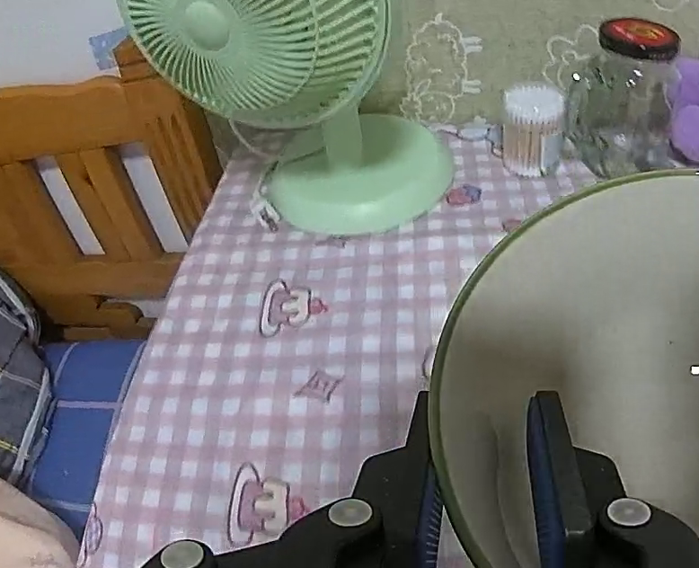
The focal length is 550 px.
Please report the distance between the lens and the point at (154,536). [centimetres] 31.2
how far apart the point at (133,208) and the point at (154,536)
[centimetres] 49.9
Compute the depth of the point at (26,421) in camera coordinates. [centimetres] 71.9
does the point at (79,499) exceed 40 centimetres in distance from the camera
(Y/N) Y
